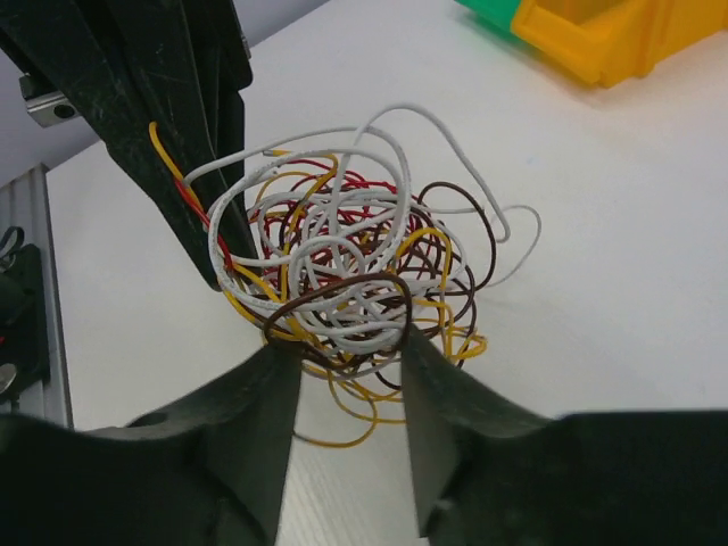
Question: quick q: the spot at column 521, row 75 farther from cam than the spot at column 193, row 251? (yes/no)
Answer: Yes

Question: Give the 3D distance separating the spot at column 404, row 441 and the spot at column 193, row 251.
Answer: Approx. 0.181 m

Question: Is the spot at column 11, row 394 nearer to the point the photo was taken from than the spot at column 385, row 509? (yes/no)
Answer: No

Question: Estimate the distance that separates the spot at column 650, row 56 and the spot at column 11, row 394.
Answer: Approx. 0.601 m

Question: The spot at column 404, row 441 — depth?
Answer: Approx. 0.266 m

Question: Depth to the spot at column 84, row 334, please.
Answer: Approx. 0.405 m

